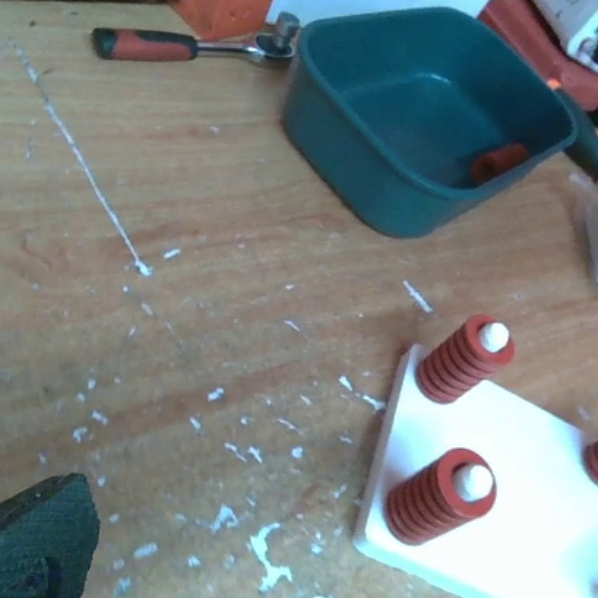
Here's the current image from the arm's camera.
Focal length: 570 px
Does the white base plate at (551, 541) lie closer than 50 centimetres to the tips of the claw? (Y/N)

Y

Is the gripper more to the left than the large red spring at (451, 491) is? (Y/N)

Y

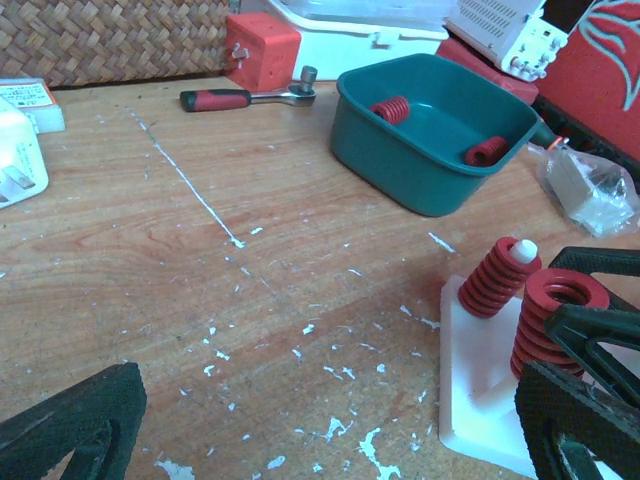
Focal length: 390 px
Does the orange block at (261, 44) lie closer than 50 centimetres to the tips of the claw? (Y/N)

Y

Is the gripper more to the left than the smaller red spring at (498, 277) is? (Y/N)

Y

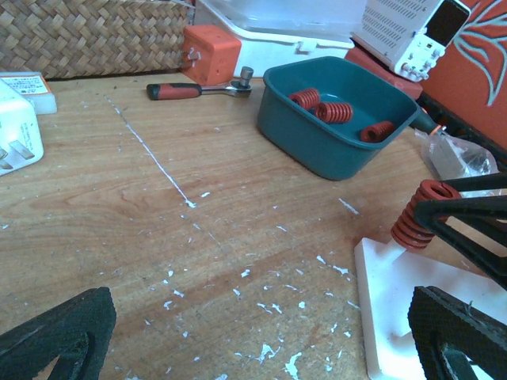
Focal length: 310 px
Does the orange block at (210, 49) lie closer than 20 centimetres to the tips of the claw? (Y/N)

N

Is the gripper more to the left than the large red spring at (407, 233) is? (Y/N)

Y

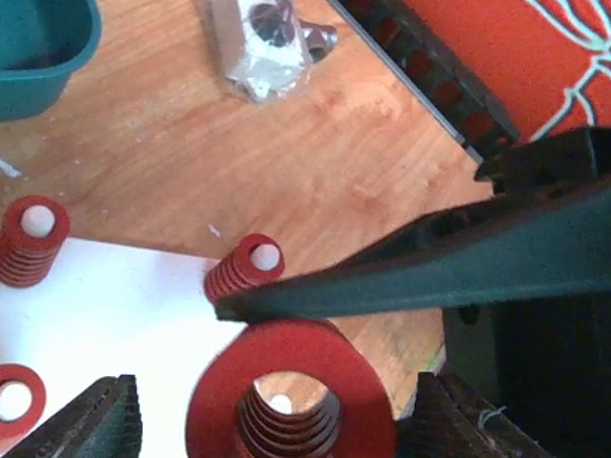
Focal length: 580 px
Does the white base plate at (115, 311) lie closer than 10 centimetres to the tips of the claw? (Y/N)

N

